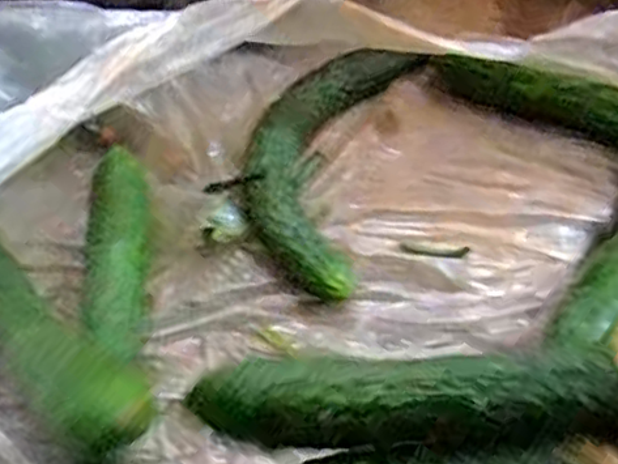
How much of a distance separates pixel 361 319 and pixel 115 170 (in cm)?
18.0

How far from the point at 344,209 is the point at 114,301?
5.97 inches

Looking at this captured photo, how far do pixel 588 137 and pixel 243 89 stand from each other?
24.0 centimetres

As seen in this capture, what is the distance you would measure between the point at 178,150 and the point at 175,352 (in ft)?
0.457

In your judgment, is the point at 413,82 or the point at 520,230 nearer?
the point at 520,230

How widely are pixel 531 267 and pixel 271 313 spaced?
0.160 metres

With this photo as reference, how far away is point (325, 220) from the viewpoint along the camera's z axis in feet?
1.617

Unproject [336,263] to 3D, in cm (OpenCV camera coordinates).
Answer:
(1.6, 1.9, 46.7)

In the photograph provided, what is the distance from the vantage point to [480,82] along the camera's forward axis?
555mm

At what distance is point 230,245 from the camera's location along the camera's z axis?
492 millimetres

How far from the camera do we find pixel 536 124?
1.803ft

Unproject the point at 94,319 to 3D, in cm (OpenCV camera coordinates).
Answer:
(-11.5, 4.7, 43.0)

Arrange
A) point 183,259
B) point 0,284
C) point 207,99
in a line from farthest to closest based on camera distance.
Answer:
point 207,99
point 183,259
point 0,284

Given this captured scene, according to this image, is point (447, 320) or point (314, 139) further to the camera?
point (314, 139)

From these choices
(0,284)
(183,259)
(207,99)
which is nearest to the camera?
(0,284)

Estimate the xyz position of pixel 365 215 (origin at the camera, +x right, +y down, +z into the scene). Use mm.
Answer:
(36, -11, 500)

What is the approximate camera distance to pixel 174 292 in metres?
0.479

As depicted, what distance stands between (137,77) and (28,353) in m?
0.164

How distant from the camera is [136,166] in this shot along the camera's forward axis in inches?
20.21

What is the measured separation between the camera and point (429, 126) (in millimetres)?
555

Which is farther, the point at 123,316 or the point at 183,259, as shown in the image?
the point at 183,259

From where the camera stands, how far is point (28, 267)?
49.1 cm

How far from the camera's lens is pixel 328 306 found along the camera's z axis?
1.552ft
